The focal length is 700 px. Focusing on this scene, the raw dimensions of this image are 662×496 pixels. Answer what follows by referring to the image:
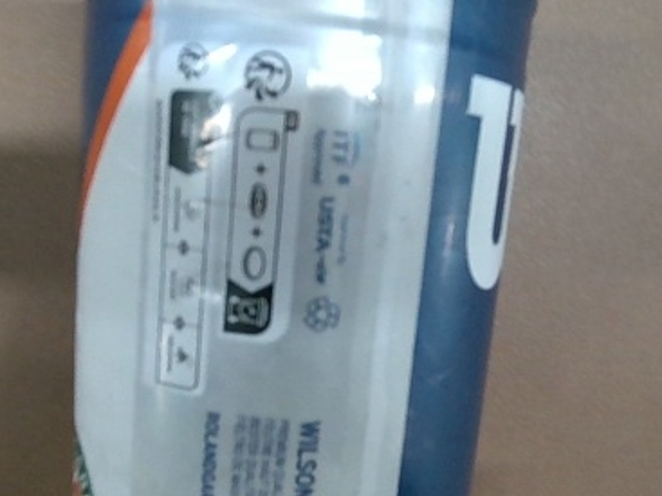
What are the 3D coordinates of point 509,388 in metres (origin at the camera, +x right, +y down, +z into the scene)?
(0.043, 0.034, 0.168)

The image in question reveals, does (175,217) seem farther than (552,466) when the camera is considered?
No

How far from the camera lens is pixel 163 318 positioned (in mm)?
93

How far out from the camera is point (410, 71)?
9.2 cm

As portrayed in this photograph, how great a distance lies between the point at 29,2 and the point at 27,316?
6.7cm

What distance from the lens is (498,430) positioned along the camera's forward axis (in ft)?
0.556

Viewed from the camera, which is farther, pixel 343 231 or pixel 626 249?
pixel 626 249

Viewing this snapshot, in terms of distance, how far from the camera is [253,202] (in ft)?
0.295

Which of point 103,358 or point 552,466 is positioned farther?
point 552,466

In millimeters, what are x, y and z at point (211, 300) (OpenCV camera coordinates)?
(-16, 7, 91)

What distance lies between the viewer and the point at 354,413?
0.096 m

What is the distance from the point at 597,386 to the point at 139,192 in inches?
5.00

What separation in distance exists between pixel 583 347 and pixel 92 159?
0.124 meters

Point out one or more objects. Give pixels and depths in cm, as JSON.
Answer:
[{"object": "can", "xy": [296, 316], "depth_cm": 9.2}]

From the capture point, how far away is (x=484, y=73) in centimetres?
9.6

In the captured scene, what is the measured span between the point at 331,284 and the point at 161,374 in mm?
27

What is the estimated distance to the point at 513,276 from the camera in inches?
6.49

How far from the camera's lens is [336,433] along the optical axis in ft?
0.313
